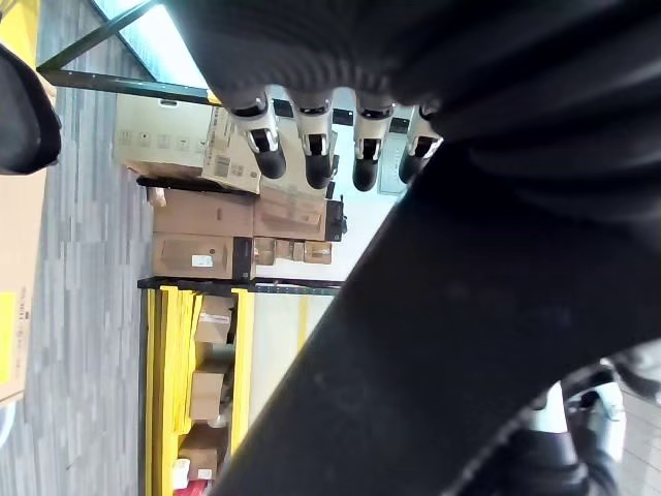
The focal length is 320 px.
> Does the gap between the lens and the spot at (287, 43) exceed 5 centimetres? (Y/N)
Y.
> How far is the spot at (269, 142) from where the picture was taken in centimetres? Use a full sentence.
The estimated depth of the spot at (269, 142) from the camera is 14.0 centimetres.
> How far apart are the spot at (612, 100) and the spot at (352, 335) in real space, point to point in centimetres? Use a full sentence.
The segment joining the spot at (612, 100) and the spot at (352, 335) has a length of 6.6 centimetres.
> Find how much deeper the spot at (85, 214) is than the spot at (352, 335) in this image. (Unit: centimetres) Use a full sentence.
From the camera, the spot at (85, 214) is more distant than the spot at (352, 335) by 107.3 centimetres.
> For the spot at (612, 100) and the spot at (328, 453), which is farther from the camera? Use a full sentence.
Of the spot at (612, 100) and the spot at (328, 453), the more distant from the viewpoint is the spot at (328, 453).
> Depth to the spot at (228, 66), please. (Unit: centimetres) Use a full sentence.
The range from the camera to the spot at (228, 66) is 7.6 centimetres.
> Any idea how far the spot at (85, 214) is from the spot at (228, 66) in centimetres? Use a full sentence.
The Euclidean distance from the spot at (85, 214) to the spot at (228, 66) measures 139.9 centimetres.
